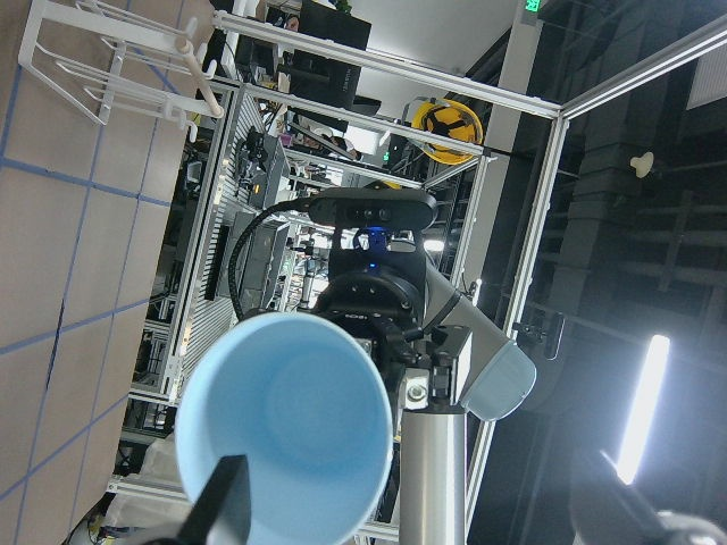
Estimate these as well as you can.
1. Give the 3D distance separating pixel (x=400, y=525) and pixel (x=393, y=65). Measure in cm. Return JSON.
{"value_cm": 120.5}
2. In this picture, how far from the camera is pixel (x=400, y=525)? Measure in cm. Return JSON.
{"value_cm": 34.8}
3. From where this photo was taken, how far away is pixel (x=122, y=52)? Measure in cm. Return JSON.
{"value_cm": 81.3}
4. distance pixel (x=315, y=107) and pixel (x=359, y=348)
Measure in cm. Return JSON.
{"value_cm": 184.7}
5. At what distance from the camera does pixel (x=359, y=348) appear? Measure in cm. Return JSON.
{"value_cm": 17.7}
6. how far away is pixel (x=122, y=52) from pixel (x=108, y=200)
Measure in cm. Return JSON.
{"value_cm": 24.8}
7. Which one's nearer, pixel (x=108, y=200) or pixel (x=220, y=137)? Return JSON.
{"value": "pixel (x=108, y=200)"}
8. How far from the camera would you say pixel (x=315, y=107) is? Measure in cm. Return JSON.
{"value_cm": 190.4}
